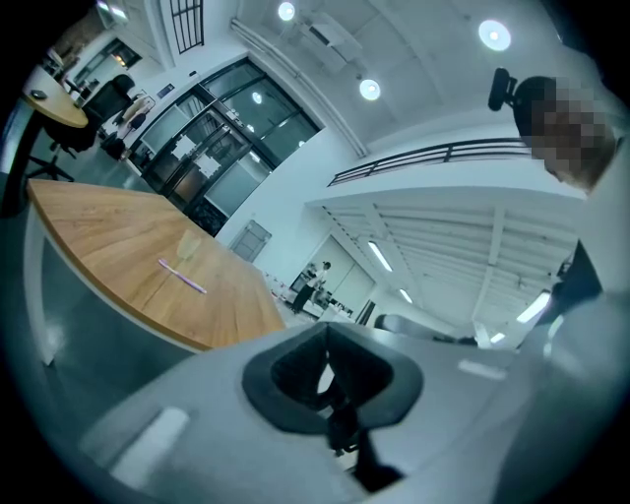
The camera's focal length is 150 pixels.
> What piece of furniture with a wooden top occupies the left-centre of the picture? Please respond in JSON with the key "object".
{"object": "table"}
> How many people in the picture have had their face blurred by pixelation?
One person
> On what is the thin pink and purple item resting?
The thin pink and purple item is resting on the wooden tabletop.
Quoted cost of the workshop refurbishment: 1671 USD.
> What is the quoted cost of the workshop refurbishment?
1671 USD
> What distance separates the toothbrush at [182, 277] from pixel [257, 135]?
3.82 metres
